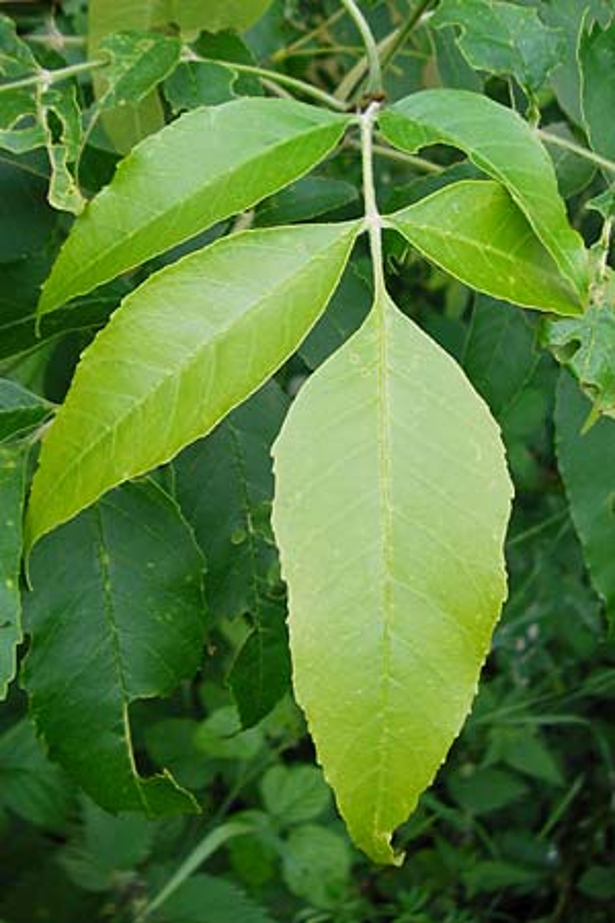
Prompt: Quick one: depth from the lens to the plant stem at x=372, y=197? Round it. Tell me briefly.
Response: 0.48 m, roughly.

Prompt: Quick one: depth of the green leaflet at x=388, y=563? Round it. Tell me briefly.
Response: 0.42 m, roughly.

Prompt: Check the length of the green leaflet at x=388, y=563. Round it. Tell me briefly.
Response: Roughly 0.10 m at its longest.

